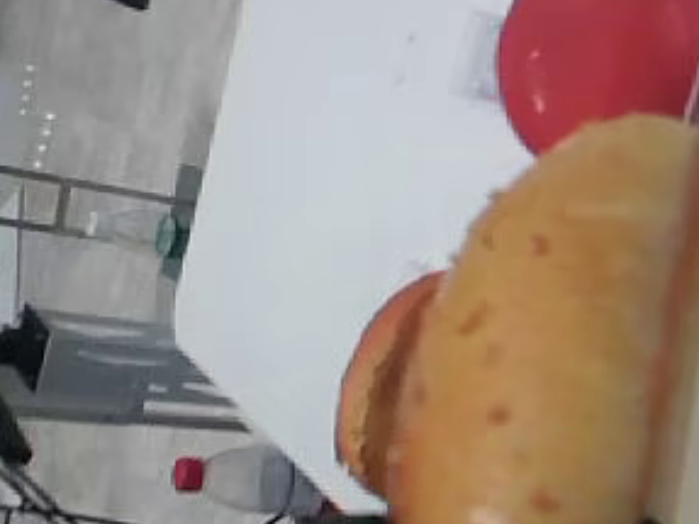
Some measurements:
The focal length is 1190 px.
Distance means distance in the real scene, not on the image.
point-to-point distance point (74,339)–point (13,466): 13.4 cm
point-to-point distance point (186,415)–point (573,227): 126.2 cm
point-to-point distance point (344,205)–point (261,98): 13.0 cm
nearer to lens (point (74,339) / point (573,227)): point (573,227)
excess range of point (186,415) relative to point (261,98): 63.6 cm
depth excess of point (13,466) over point (344,205): 54.1 cm
